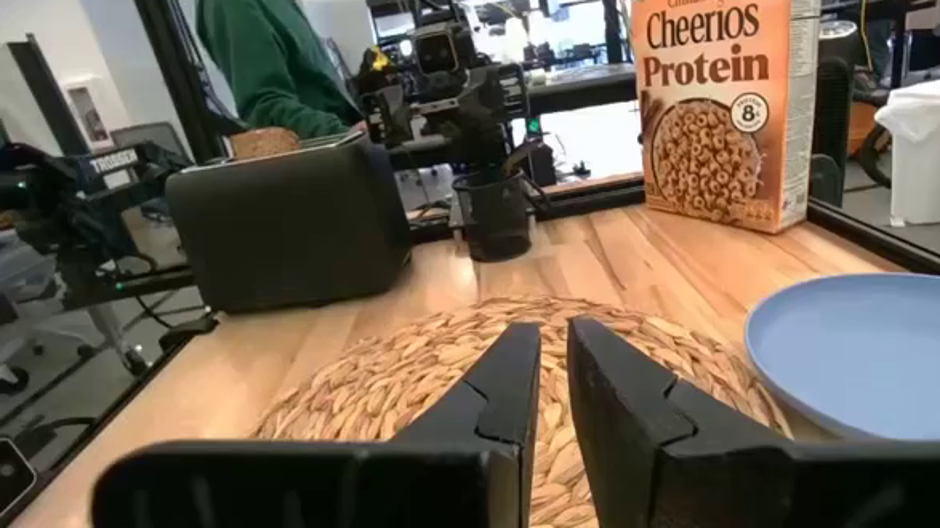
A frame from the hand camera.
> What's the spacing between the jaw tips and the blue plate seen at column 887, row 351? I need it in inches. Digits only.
14.5
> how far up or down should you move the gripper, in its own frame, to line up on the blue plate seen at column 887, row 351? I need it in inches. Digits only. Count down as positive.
5.7
